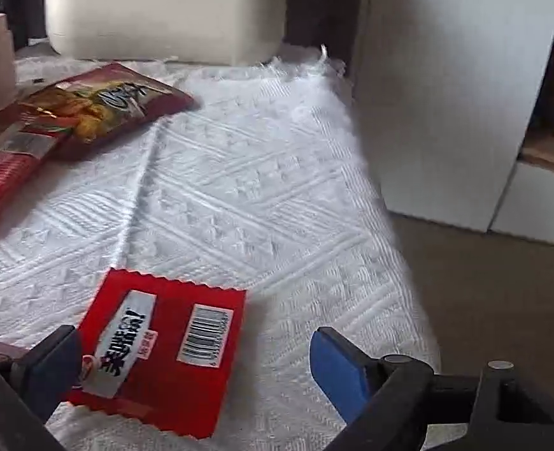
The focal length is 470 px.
### Give the depth of the dark red snack bag at x=106, y=105 relative to the camera. (Unit: cm) Return JSON.
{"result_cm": 30.3}

### Would you say the spot at x=253, y=379 is behind the beige tub at x=165, y=6, depth-wise, from the camera's view? Return JSON.
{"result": false}

### The spot at x=490, y=173 vs the spot at x=290, y=433, which is nearer the lens? Return JSON.
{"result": "spot at x=290, y=433"}

### Depth reading at the small red packet at x=162, y=352? (Unit: cm) Return JSON.
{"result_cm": 16.5}

### I'm wondering how far the dark red snack bag at x=106, y=105 is from the beige tub at x=165, y=6. (Unit: cm) Return JSON.
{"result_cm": 14.8}

### Is it the case that the spot at x=116, y=430 is closer to the camera than the spot at x=386, y=350? Return JSON.
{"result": true}

### Identify whichever of the spot at x=415, y=219 and the spot at x=146, y=419 lies farther from the camera. Return JSON.
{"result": "spot at x=415, y=219"}

### how far is it the spot at x=253, y=379 to the spot at x=146, y=419
(Unit: cm) Return JSON.
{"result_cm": 4.3}

